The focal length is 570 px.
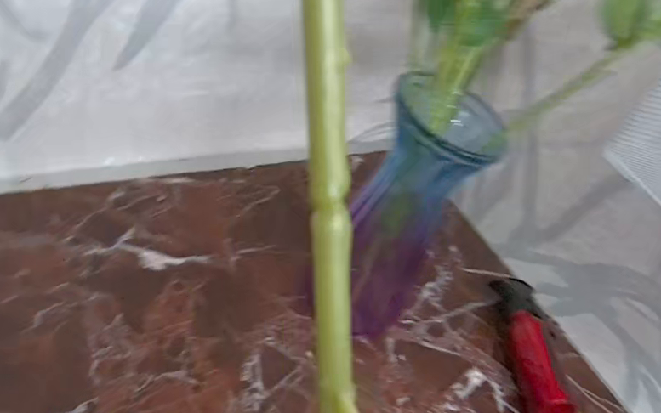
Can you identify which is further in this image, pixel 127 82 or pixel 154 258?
pixel 127 82

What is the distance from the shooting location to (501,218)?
2.745 ft

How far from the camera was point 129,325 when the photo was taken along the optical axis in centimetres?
47.7

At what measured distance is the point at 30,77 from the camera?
20.78 inches

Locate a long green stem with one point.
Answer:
(329,246)

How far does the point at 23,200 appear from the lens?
0.53 metres

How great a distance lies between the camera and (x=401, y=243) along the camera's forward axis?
0.51m

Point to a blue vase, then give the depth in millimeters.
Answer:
(420, 192), 471 millimeters

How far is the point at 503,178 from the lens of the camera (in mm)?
831

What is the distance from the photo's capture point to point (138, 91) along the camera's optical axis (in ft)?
1.96

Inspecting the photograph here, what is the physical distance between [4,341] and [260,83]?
0.38m

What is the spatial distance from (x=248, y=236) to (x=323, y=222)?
53.9 centimetres

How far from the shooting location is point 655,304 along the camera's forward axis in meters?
0.68

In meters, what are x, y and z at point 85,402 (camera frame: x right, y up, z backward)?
(-0.184, -0.138, -0.415)

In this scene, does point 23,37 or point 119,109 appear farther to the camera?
point 119,109

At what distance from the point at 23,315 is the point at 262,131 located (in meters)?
0.36

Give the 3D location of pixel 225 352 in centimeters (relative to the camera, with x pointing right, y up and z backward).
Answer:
(-9.3, -12.2, -49.2)

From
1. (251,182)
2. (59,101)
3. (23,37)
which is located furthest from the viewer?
(251,182)

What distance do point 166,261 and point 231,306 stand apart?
0.07 metres
